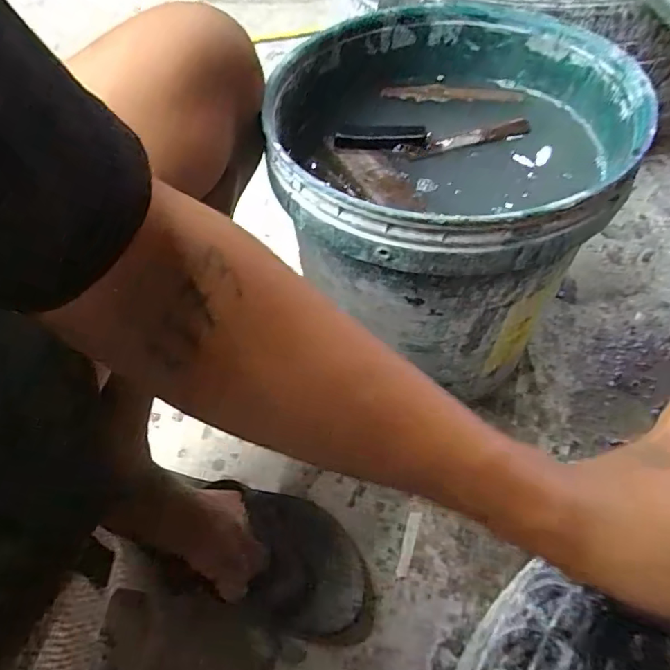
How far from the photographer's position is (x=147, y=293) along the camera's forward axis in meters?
0.21

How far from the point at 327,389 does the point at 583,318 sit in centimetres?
57.3

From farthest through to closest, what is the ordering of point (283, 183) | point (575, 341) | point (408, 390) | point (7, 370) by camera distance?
point (575, 341) > point (283, 183) > point (7, 370) > point (408, 390)

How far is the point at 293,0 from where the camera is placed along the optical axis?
4.134 feet

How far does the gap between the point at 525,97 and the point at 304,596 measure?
52.8 centimetres

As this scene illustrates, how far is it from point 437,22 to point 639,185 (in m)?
0.47

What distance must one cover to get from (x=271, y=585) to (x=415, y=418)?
12.94 inches

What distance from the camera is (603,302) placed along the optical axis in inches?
28.09

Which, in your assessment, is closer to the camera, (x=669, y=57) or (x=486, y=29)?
(x=486, y=29)

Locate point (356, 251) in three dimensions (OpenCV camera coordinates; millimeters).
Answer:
(15, -61, 390)

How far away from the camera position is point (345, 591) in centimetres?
49.6

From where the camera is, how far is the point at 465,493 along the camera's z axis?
0.24m

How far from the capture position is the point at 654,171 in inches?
33.34

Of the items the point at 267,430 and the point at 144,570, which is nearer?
the point at 267,430

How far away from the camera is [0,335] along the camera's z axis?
0.31 metres

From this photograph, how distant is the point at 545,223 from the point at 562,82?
24.3cm

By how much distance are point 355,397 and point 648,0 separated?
689mm

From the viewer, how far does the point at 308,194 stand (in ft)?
1.28

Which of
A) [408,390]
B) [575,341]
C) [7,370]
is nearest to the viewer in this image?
[408,390]

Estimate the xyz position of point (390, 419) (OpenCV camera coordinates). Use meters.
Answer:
(0.024, 0.037, 0.233)

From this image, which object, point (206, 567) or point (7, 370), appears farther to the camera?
point (206, 567)

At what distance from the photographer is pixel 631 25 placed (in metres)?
0.66

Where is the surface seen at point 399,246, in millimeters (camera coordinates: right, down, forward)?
(45, -62, 372)
